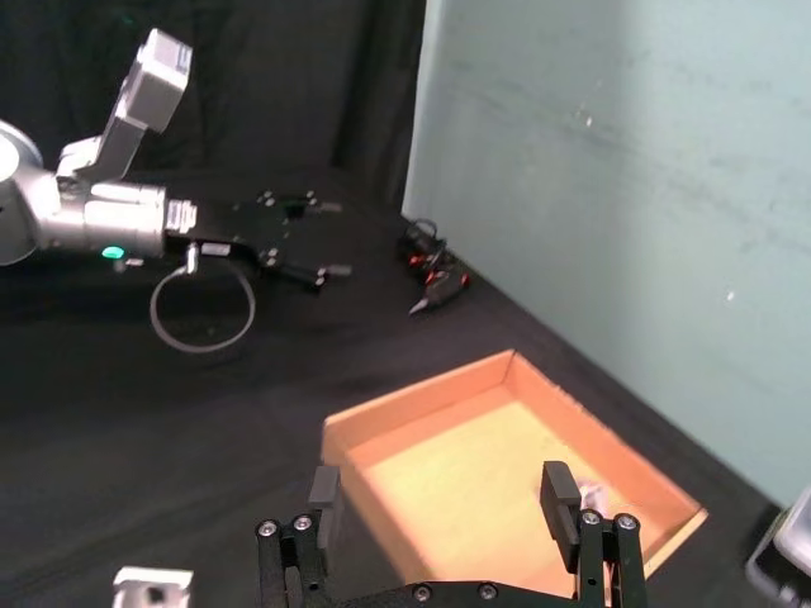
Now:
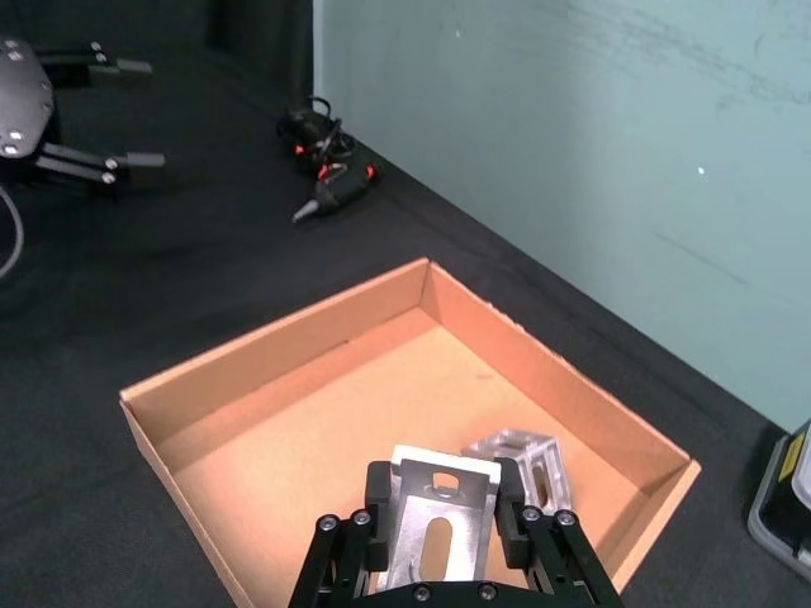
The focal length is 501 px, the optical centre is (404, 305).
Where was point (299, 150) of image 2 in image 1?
[413, 260]
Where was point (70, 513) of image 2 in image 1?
[288, 492]
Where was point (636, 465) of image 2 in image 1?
[662, 514]
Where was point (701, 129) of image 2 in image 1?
[729, 265]
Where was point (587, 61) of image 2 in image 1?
[636, 202]
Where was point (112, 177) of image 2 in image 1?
[321, 281]
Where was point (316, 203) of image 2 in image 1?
[426, 301]
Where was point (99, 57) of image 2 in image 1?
[311, 202]
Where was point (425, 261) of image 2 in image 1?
[511, 351]
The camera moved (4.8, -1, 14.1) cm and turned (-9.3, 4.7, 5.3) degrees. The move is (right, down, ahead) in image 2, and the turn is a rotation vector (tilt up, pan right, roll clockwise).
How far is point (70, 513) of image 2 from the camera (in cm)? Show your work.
Same point in image 1: (288, 492)
Lens distortion: small
Without the rotation = (288, 492) rotated by (9.3, -4.7, -5.3) degrees = (264, 418)
Shift in x = 264 - 70 = 194 px
Pixels from centre = 264 - 404 = -140 px
Depth = (focal length · move right - pixels from centre · move ahead) / shift = (501 · 4.8 - (-140) · 14.1) / 194 = (2404.8 - (-1974)) / 194 = 4378.8 / 194 = 22.6 cm
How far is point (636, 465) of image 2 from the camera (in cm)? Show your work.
Same point in image 1: (662, 514)
Lens distortion: small
Without the rotation = (662, 514) rotated by (9.3, -4.7, -5.3) degrees = (614, 398)
Shift in y = 398 - 465 = -67 px
Pixels from centre = 398 - 305 = 93 px
Depth = (focal length · move down - pixels from centre · move ahead) / shift = (501 · (-1) - 93 · 14.1) / (-67) = (-501 - 1311.3) / (-67) = -1812.3 / (-67) = 27.0 cm
